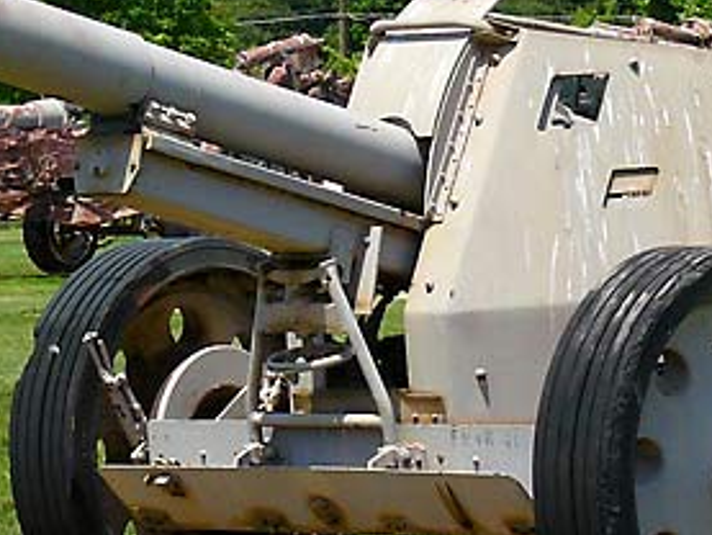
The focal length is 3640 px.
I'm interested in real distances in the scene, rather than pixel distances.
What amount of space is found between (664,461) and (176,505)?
141 centimetres

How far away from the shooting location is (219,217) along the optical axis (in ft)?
30.4

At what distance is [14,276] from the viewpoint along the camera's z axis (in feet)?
126

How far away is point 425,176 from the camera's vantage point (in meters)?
9.74

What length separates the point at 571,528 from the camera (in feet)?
29.2

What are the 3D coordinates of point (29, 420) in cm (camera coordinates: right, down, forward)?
(-90, 42, 1000)

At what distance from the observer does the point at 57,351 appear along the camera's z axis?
1001 cm

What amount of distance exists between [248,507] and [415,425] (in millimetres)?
560

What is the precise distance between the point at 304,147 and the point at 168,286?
1.01 metres

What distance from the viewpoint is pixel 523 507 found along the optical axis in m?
9.22

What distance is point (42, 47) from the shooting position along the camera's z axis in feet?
28.5

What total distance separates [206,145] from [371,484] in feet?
3.31

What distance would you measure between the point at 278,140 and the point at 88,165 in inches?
21.9

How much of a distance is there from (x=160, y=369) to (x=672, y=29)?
5.90 feet

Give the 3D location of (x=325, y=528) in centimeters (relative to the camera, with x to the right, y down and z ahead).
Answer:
(-8, 70, 987)

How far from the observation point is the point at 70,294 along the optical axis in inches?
400

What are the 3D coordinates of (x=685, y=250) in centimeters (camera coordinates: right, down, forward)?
(85, -4, 952)

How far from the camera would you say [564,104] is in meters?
9.98
